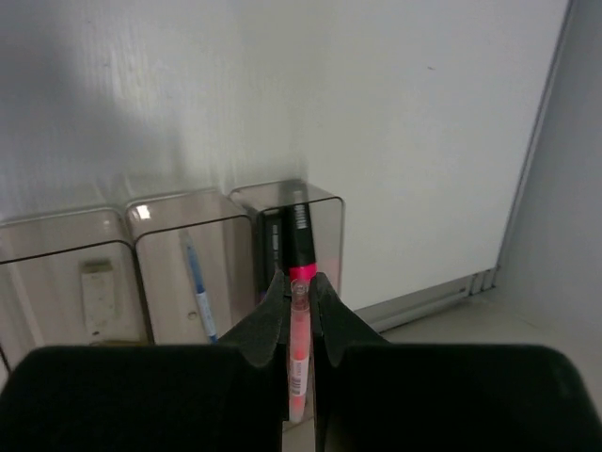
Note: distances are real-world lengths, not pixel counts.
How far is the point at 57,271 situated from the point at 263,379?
26.5 cm

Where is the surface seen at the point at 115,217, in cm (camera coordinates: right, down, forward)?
(-13.9, -0.9, 26.5)

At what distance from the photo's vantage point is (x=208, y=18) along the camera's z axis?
25.5cm

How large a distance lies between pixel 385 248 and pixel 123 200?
279 mm

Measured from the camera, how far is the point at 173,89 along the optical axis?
0.852 ft

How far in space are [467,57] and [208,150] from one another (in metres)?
0.295

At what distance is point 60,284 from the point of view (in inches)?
10.48

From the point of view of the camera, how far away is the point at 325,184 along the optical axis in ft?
1.165

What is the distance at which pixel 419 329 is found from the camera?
57.2cm

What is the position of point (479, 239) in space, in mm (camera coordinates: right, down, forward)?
(244, 13, 524)

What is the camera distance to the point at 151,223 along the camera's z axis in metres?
0.243

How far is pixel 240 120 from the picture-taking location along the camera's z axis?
292mm

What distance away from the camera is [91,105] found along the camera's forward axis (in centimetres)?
23.8

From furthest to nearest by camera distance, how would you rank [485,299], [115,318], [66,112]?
[485,299] > [115,318] > [66,112]

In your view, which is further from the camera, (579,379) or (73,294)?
(73,294)

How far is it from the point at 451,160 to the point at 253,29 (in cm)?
27.4

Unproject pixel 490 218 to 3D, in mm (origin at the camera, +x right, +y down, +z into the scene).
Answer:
(258, -16, 521)

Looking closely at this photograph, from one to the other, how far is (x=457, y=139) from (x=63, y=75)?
38.3cm

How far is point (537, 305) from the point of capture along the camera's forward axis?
593 mm

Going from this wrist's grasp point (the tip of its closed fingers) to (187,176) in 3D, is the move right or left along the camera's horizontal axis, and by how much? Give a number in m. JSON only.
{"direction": "left", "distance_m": 0.090}

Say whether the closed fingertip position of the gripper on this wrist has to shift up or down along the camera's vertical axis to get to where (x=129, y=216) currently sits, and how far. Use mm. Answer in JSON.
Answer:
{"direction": "up", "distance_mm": 32}

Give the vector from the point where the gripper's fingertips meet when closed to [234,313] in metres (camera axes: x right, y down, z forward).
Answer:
(-0.067, 0.057, 0.204)

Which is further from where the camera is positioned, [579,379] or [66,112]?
[66,112]

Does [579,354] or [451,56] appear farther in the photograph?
[579,354]

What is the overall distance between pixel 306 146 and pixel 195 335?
7.87 inches

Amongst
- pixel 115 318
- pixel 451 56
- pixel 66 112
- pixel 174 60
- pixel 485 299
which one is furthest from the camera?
pixel 485 299

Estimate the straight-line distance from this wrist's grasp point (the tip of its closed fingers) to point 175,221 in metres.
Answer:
0.128
